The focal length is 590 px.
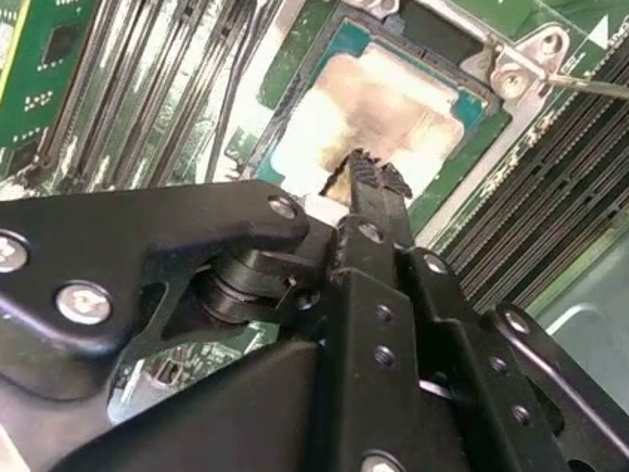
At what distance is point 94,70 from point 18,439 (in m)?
0.119

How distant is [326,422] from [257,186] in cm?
6.0

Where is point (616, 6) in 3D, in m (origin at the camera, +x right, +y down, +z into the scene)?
(0.076, -0.058, 0.146)

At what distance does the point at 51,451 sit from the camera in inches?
2.44

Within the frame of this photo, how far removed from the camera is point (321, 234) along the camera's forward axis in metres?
0.125

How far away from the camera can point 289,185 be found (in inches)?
6.74

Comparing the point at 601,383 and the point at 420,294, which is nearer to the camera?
the point at 420,294

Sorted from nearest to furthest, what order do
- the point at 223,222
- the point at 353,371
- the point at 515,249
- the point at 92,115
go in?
the point at 353,371, the point at 223,222, the point at 92,115, the point at 515,249

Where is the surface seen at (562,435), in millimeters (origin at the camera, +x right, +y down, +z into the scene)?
(43, 34, 101)

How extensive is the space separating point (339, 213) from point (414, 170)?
0.032m

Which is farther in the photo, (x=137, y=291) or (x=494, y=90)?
(x=494, y=90)

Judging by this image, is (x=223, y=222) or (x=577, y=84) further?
(x=577, y=84)

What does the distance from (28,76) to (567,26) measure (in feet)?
0.433

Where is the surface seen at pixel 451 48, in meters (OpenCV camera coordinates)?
(0.036, -0.049, 0.153)

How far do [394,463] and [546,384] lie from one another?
5.2 centimetres

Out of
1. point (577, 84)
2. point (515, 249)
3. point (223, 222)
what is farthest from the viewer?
point (515, 249)

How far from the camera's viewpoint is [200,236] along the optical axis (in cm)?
9.5

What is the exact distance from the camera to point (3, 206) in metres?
0.077

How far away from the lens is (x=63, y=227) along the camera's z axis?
0.079 m

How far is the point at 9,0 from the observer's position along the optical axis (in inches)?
5.90

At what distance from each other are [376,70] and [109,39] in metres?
0.070

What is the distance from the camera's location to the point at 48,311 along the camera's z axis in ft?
0.217

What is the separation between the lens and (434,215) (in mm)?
182
